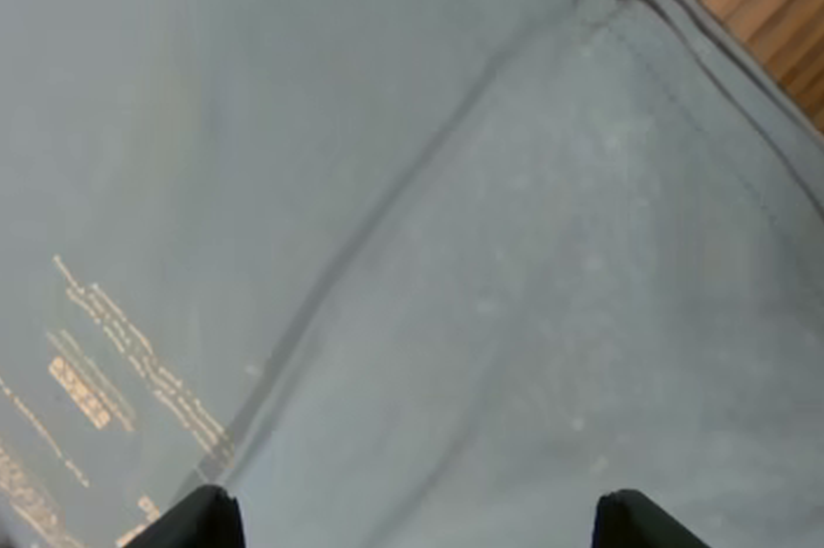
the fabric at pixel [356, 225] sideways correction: 1.9 cm to the left
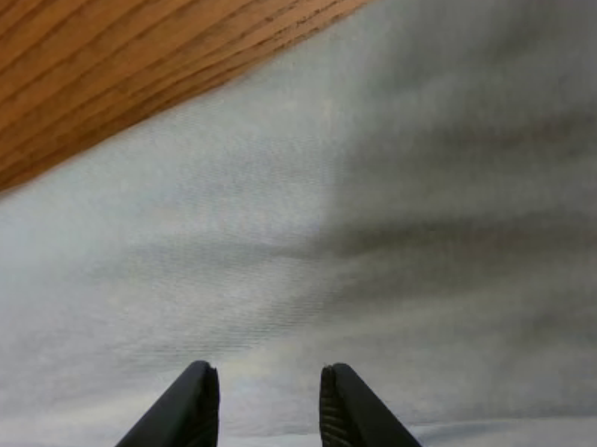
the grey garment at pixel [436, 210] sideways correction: 5.2 cm to the right
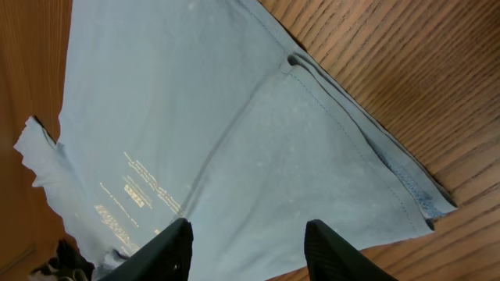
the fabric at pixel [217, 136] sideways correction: 3.0 cm to the left
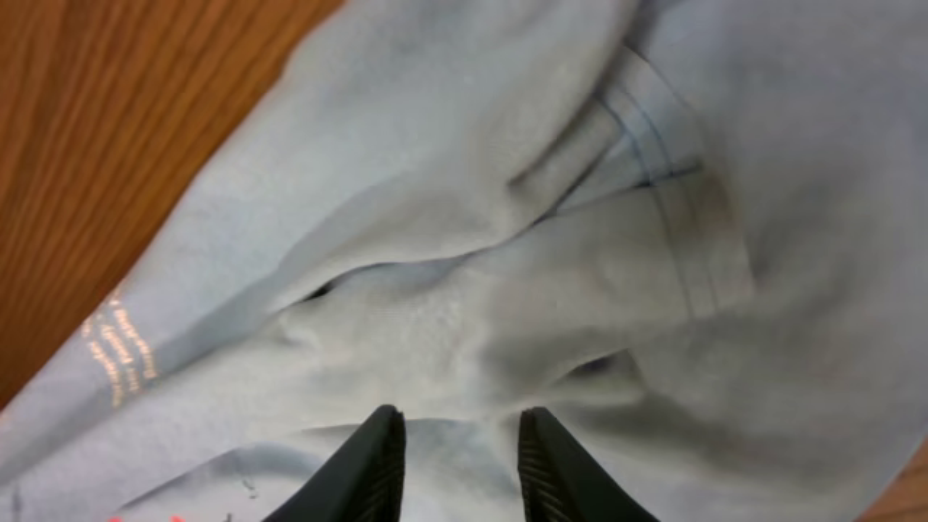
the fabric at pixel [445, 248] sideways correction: 0.5 cm to the left
